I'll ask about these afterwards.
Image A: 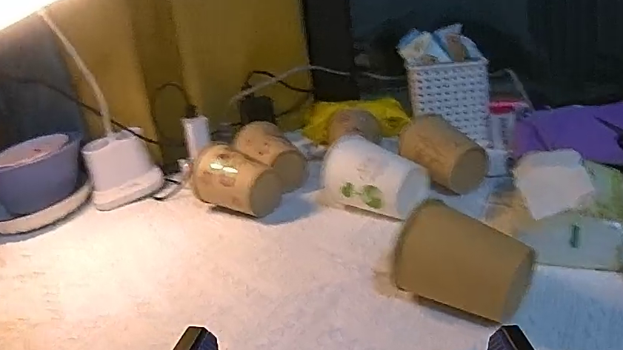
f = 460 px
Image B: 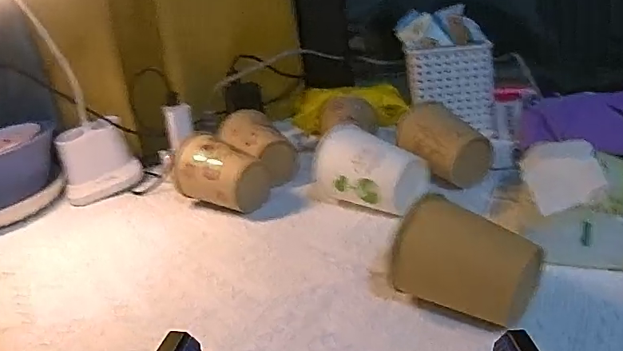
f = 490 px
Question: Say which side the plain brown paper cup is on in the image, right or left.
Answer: right

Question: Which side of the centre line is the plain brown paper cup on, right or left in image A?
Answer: right

